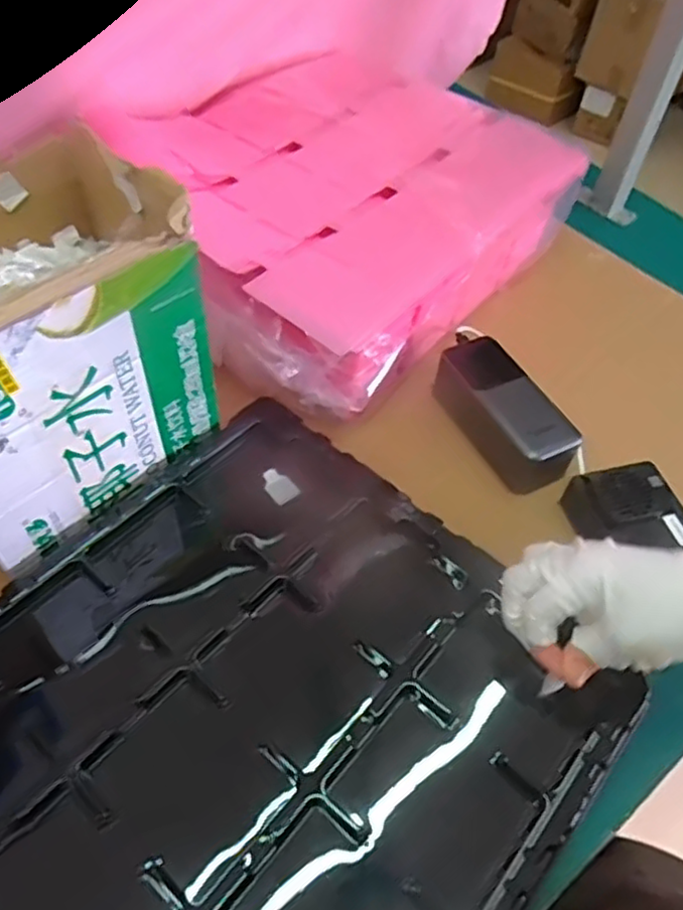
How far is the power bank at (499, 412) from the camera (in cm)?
56.3
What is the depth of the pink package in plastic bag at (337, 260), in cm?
62.1
